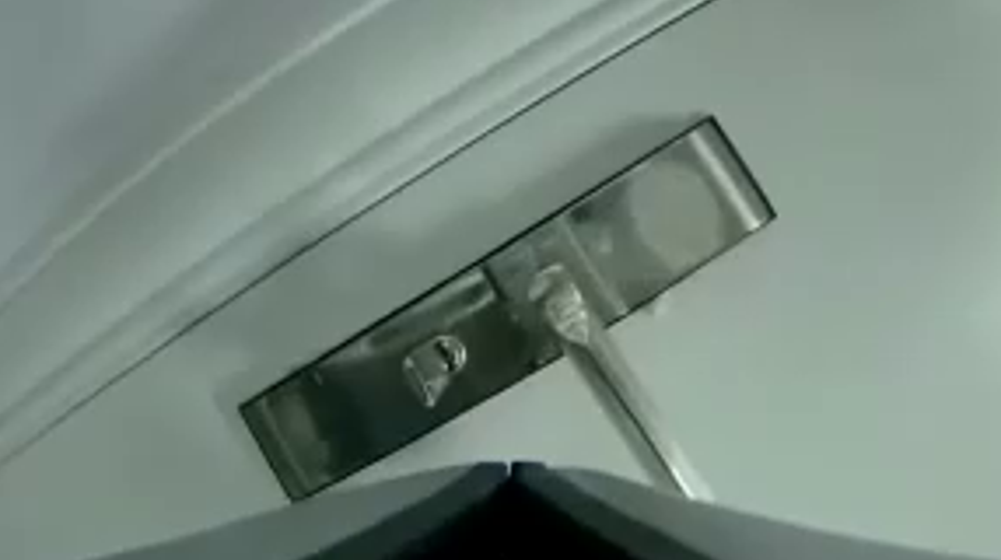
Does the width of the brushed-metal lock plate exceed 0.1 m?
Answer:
no
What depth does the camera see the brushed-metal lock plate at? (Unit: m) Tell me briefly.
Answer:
From the lens, the brushed-metal lock plate is about 0.279 m away.
